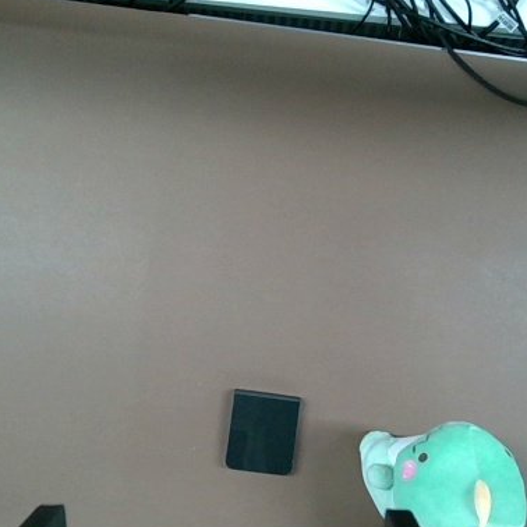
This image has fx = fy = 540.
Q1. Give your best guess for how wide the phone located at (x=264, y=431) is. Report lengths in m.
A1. approx. 0.070m

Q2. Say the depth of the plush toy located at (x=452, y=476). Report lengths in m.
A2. approx. 0.414m

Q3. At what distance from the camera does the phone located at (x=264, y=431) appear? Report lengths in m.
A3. approx. 0.579m

